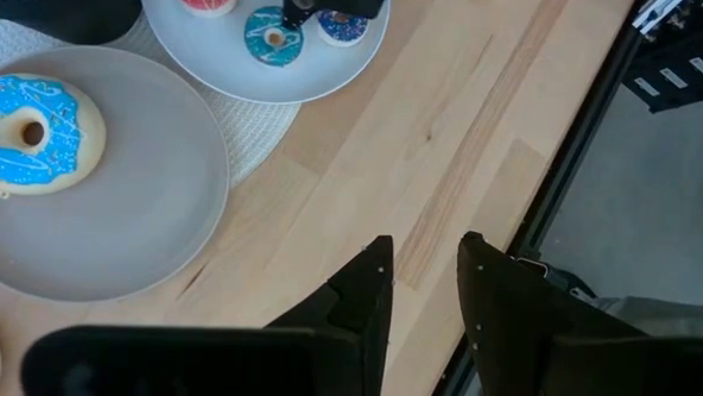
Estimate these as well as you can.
Is the light blue donut at column 23, row 169 in the direction the gripper goes when it moves right in the camera image? Answer: No
In this photo, which edge of the sprinkled blue donut at column 276, row 56 faces toward the light blue donut at column 23, row 169: left or right? Answer: Left
Which of the light blue donut at column 23, row 169 or the sprinkled blue donut at column 276, row 56 has the larger y coordinate if y increases downward in the image? Answer: The light blue donut
